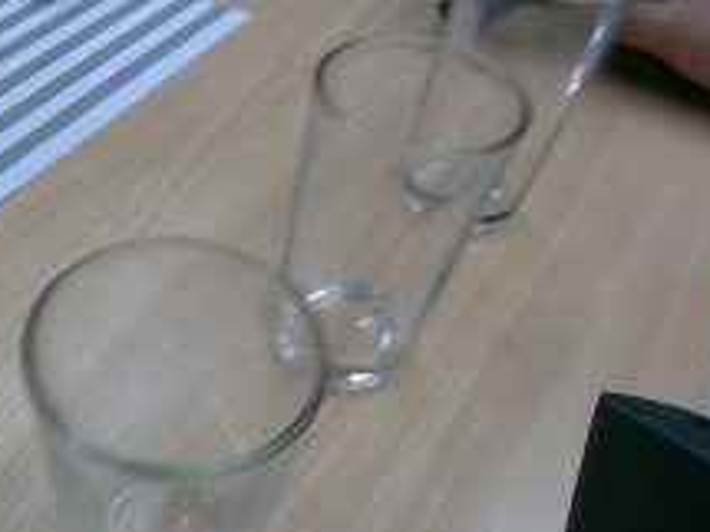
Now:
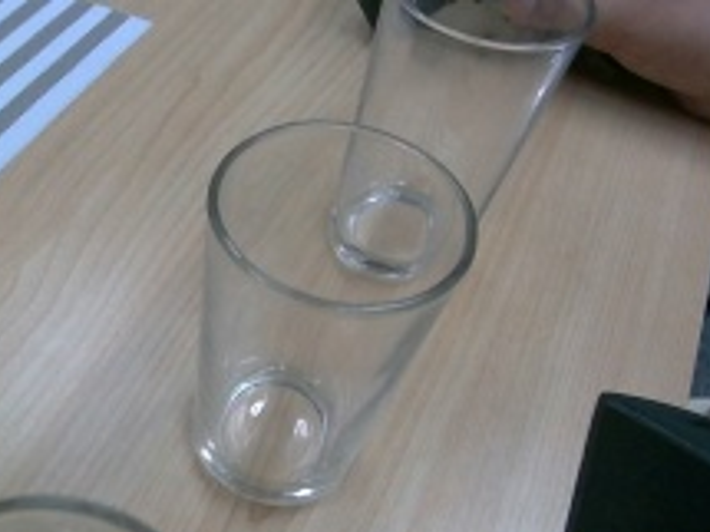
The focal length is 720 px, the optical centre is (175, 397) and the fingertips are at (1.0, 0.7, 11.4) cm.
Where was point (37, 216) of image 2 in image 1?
[145, 154]
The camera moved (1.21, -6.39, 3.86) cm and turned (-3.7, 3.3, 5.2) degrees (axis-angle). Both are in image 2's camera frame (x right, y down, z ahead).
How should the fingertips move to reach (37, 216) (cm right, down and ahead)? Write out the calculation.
In image 1: (145, 154)
Lens distortion: small
With the camera's turn undone = (145, 154) rotated by (3.7, -3.3, -5.2) degrees = (77, 105)
Parallax in y = 105 - 216 = -111 px
Pixels from centre = 105 - 397 = -292 px
Depth = (focal length * move down - pixels from centre * move ahead) / parallax = (720 * (-6.39) - (-292) * 3.86) / (-111) = (-4600.8 - (-1127.12)) / (-111) = -3473.68 / (-111) = 31.3 cm
Right of the camera = (x - centre x) * depth / focal length = (37 - 175) * 31.3 / 720 = -6.0 cm
Down from the camera = (y - centre y) * depth / focal length = (216 - 397) * 31.3 / 720 = -7.9 cm
From the fingertips = (right, down, depth) - fingertips = (-6.0, -7.9, 31.3) - (1.0, 0.7, 11.4) = (-7.0, -8.6, 19.9) cm
Is that point where the fingertips would close? no
